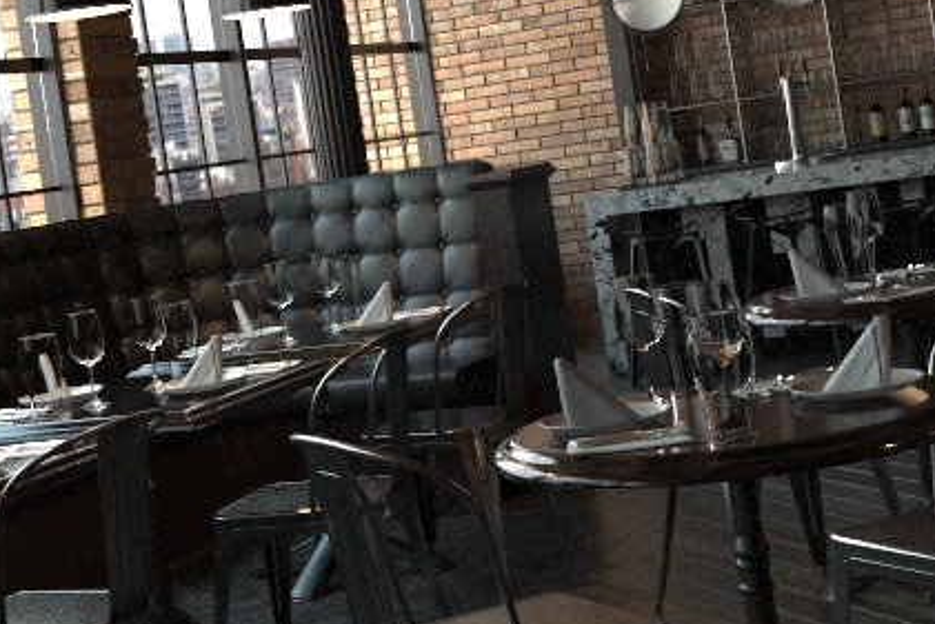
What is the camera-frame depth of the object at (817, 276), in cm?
504.3
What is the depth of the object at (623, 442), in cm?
332.1
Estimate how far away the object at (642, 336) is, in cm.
369.8
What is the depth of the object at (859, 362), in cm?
349.5
